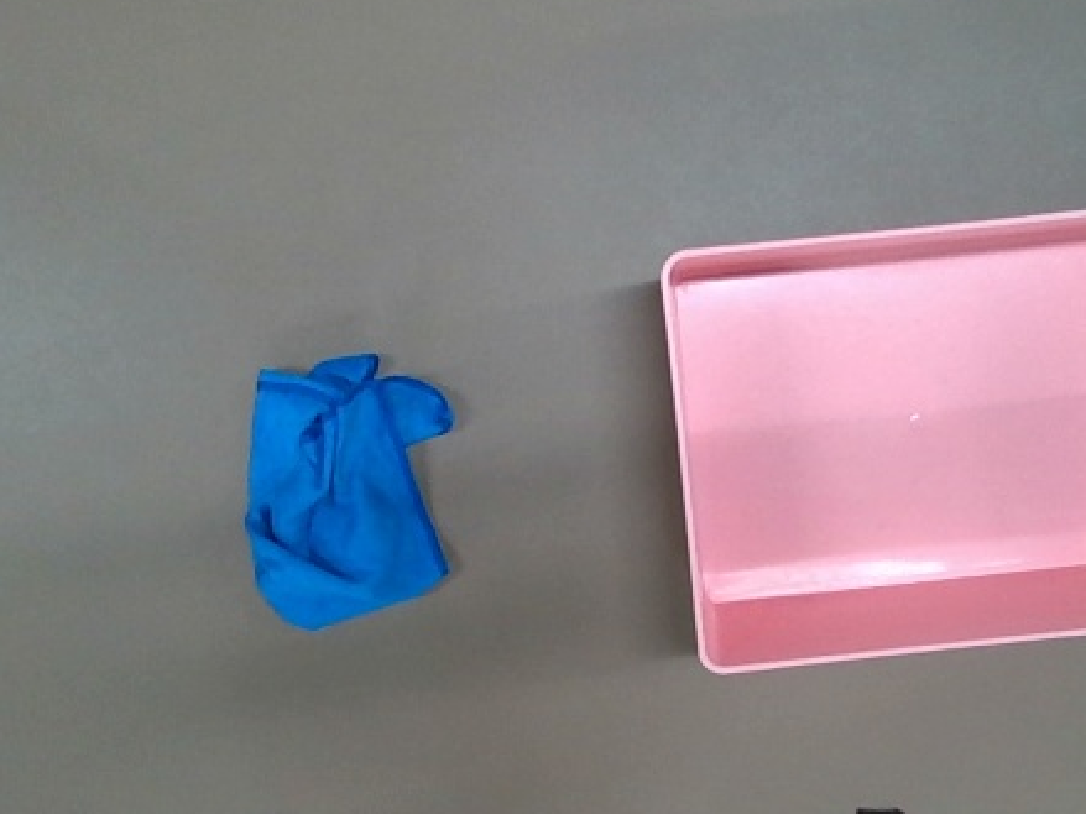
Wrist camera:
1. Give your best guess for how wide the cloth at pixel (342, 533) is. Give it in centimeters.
11.0
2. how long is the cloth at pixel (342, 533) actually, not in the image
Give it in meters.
0.177
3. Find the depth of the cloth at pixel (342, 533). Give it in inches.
24.6
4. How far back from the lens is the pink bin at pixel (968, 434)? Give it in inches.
24.4
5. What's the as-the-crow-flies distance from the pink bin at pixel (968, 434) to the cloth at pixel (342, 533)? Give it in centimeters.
41.2
